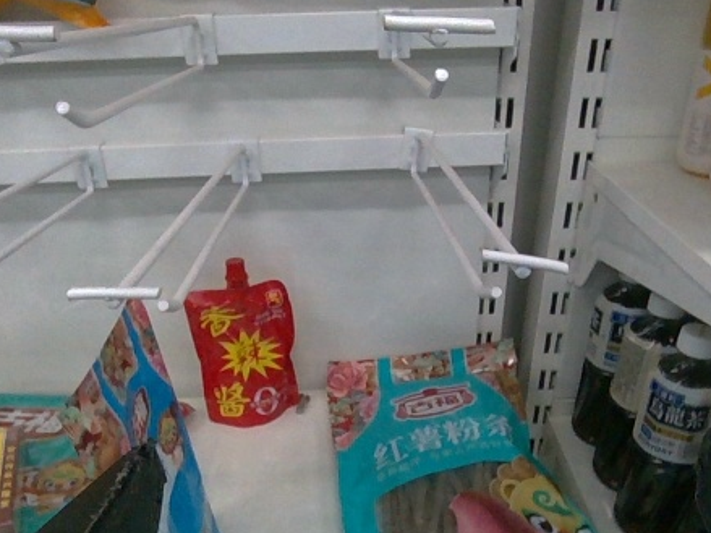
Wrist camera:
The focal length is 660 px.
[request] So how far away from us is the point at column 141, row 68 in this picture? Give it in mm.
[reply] 551 millimetres
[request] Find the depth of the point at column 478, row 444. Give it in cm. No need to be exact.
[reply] 53 centimetres
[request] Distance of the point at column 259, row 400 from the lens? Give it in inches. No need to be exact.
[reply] 25 inches
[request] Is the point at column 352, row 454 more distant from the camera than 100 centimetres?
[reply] nope
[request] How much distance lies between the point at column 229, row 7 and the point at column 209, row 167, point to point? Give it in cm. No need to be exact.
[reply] 13 centimetres
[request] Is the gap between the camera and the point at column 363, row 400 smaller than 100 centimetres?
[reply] yep
